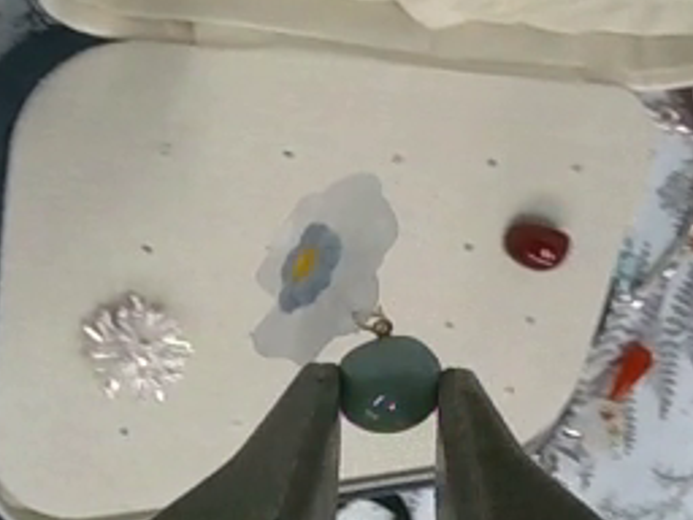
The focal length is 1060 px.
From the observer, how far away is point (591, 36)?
0.238 m

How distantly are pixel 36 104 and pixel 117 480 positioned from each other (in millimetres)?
84

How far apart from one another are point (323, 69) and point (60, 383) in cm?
8.0

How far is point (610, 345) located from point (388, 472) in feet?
0.352

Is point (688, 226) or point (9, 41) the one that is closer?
point (9, 41)

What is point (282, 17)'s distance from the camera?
0.199 metres

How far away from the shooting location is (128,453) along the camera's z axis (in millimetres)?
223

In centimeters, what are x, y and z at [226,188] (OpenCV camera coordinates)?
(-2.3, -1.4, 20.7)

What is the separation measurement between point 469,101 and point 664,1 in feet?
0.148

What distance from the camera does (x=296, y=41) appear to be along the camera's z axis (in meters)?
0.201

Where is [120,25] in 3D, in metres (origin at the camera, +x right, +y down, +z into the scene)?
(-0.039, -0.040, 0.184)

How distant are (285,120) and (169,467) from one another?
0.080 meters

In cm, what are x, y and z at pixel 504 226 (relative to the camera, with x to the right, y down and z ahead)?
(3.7, -0.8, 24.6)

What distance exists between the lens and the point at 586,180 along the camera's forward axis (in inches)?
9.91

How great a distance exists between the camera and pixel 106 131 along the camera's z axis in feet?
0.626

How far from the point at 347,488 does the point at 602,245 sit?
8.9cm

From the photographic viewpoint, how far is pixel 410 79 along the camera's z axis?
0.216 metres

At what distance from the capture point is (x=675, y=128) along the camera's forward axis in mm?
307

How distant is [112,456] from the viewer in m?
0.221
